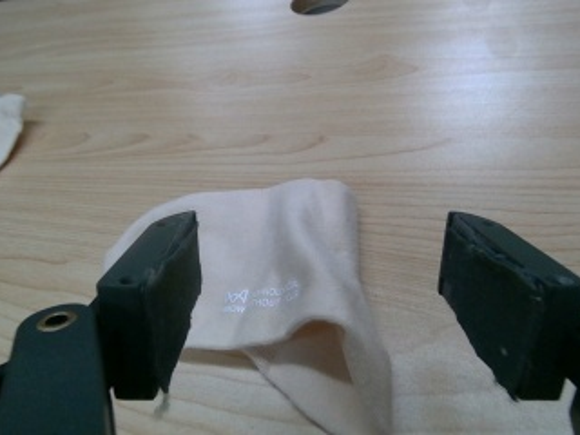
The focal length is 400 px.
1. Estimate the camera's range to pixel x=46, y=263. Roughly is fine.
0.21 m
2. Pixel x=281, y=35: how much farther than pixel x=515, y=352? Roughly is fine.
0.23 m
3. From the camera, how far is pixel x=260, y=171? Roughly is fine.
0.21 m
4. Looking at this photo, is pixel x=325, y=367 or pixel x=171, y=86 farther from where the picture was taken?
Pixel x=171, y=86
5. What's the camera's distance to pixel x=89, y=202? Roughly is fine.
0.23 m
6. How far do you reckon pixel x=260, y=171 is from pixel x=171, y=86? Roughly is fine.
0.12 m
